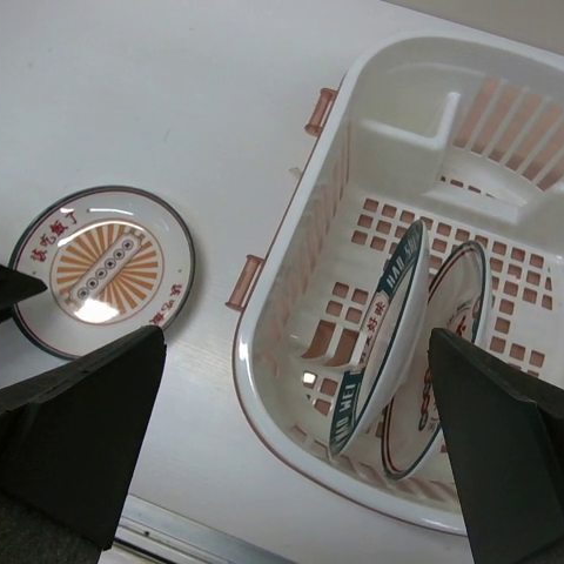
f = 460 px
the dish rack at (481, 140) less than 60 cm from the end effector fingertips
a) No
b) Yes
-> b
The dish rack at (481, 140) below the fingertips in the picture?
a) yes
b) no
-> b
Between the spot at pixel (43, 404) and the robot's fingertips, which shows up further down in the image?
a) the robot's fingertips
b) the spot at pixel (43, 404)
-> b
